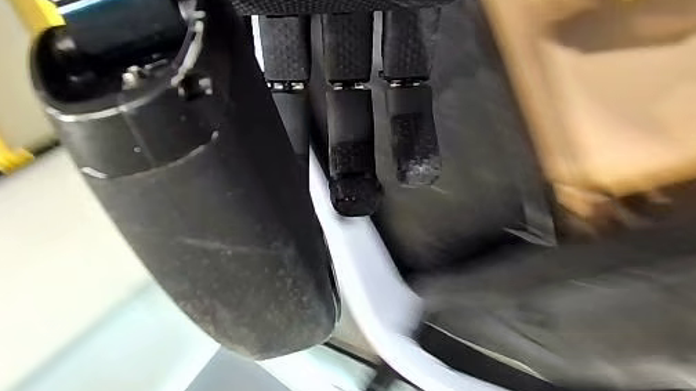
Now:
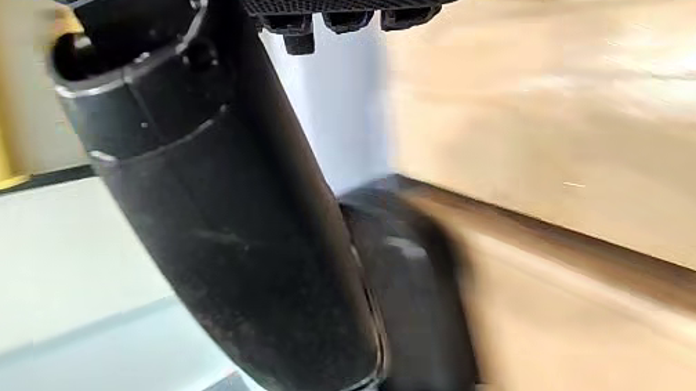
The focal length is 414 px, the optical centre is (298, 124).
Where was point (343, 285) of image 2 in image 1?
on the gripper
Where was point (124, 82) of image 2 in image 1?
moved
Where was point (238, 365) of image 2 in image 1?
on the gripper
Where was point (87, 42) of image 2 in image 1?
on the gripper
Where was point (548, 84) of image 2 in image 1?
out of view
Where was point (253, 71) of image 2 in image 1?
on the gripper
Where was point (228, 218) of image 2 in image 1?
on the gripper
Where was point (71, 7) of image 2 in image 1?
on the gripper
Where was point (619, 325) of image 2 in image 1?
out of view
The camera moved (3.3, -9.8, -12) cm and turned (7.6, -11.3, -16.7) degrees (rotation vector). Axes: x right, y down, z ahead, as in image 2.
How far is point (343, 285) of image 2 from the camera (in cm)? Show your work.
In image 1: it moves with the camera, so can't triangulate
Estimated depth ≈ 7.3 cm
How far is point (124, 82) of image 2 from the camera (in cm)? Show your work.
In image 1: it moved, so can't triangulate
Estimated depth ≈ 5.3 cm
